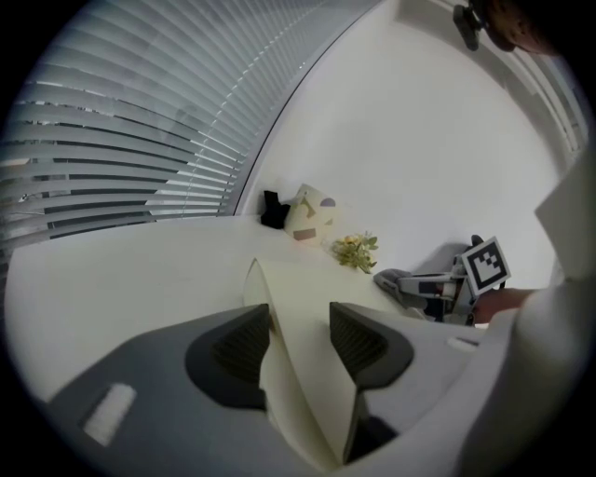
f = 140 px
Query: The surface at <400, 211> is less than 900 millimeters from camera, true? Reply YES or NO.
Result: YES
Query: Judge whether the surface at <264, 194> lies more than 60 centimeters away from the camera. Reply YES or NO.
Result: NO
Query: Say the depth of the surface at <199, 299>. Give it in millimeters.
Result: 135 millimeters
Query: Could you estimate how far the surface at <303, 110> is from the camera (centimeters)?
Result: 38.8 centimeters
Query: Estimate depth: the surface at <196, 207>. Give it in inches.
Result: 12.0 inches
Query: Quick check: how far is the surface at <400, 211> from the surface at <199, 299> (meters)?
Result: 0.712 meters
